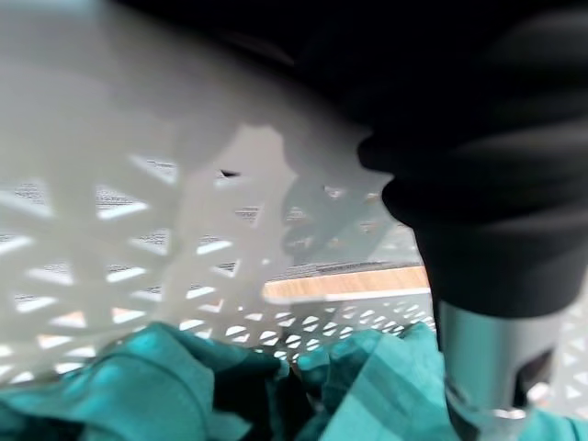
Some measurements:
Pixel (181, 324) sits 9.0 cm from the camera.
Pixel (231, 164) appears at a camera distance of 5.3 cm.
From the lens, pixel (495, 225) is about 6.3 cm away.
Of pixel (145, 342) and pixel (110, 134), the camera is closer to pixel (110, 134).
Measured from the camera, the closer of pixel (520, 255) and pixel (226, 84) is pixel (226, 84).
